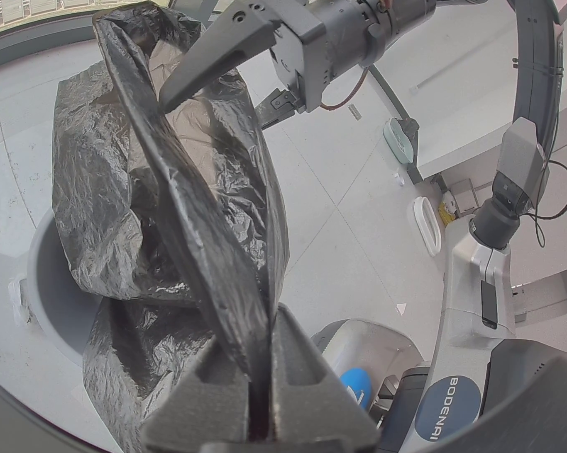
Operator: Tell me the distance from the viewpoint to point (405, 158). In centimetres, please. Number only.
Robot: 161.3
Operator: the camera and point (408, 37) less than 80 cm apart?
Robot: no
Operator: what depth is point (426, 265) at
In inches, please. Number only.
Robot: 56.6
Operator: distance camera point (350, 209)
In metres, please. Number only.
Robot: 0.931
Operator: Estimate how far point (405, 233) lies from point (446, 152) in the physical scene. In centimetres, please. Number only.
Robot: 86.1
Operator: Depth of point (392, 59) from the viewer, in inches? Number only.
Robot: 76.8
